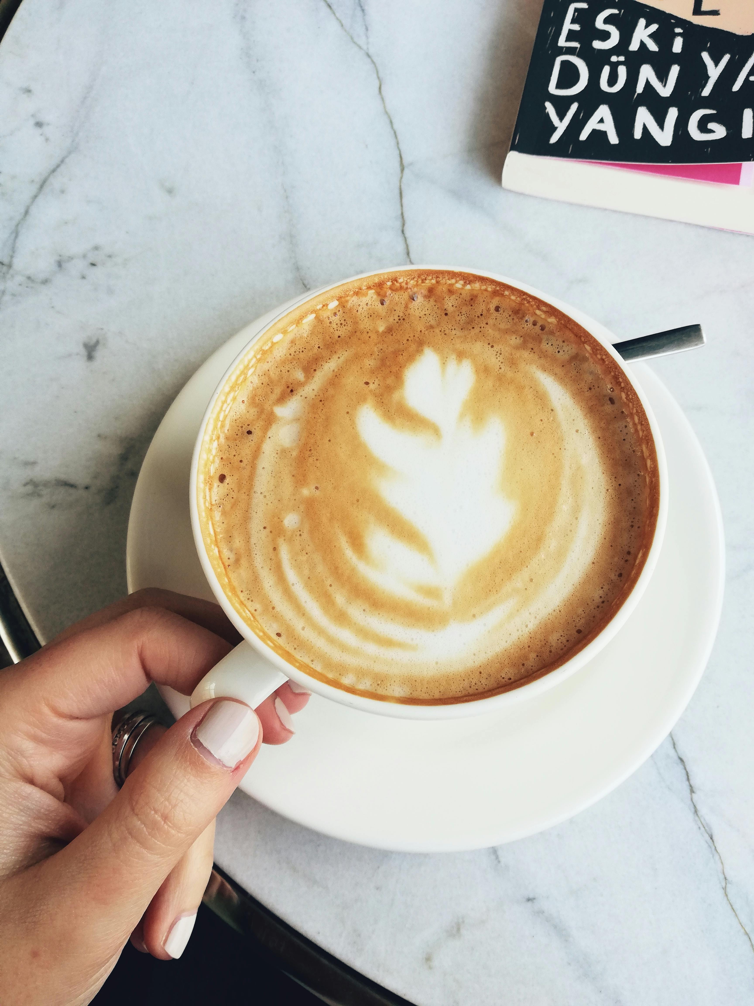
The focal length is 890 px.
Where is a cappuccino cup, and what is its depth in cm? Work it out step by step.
Pixel: (426, 495)
Opposite edges: (209, 583), (647, 402)
Apparent size = √((647 − 209)² + (583 − 402)²) = 474 px
Physical size ≈ 10.8 cm
Distance = focal length × physical size / apparent size = 890 × 10.8 / 474 = 20.3 cm
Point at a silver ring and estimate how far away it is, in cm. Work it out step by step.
Pixel: (129, 741)
Opposite edges: (116, 785), (141, 712)
Apparent size = √((141 − 116)² + (785 − 712)²) = 77 px
Physical size ≈ 2.0 cm
Distance = focal length × physical size / apparent size = 890 × 2.0 / 77 = 23.1 cm
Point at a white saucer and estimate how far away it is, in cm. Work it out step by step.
Pixel: (485, 748)
Opposite edges: (131, 588), (690, 696)
Apparent size = √((690 − 131)² + (696 − 588)²) = 569 px
Physical size ≈ 13.3 cm
Distance = focal length × physical size / apparent size = 890 × 13.3 / 569 = 20.8 cm
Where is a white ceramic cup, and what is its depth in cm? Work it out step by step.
Pixel: (273, 672)
Opposite edges: (193, 704), (647, 410)
Apparent size = √((647 − 193)² + (704 − 410)²) = 541 px
Physical size ≈ 11.2 cm
Distance = focal length × physical size / apparent size = 890 × 11.2 / 541 = 18.4 cm
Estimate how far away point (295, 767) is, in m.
0.206
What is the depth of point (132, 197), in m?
0.259
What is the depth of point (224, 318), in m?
0.253
